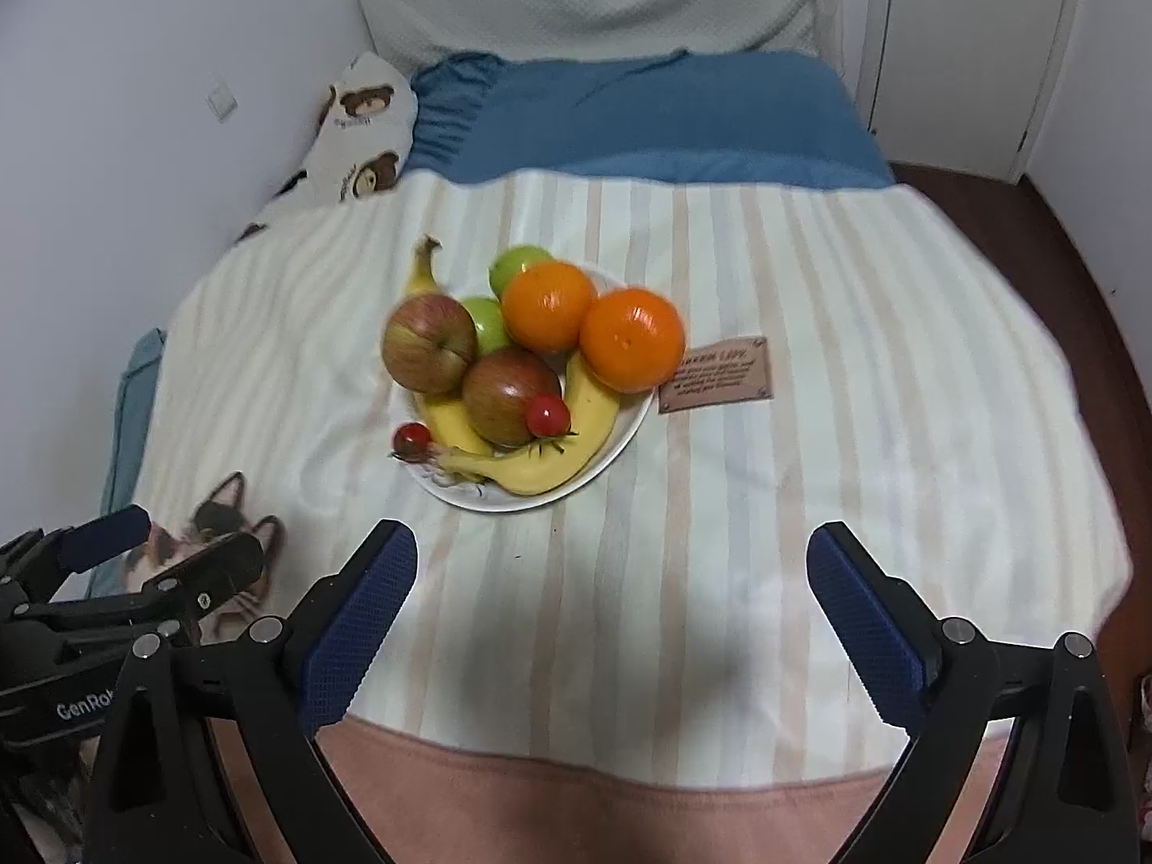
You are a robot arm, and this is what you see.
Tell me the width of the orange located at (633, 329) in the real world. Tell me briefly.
Just about 6.0 cm.
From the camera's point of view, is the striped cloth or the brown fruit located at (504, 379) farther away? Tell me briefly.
The brown fruit is the farther one.
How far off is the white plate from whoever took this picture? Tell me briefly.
The white plate sits about 30.4 cm away.
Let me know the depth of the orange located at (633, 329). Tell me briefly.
27.2 cm from the camera.
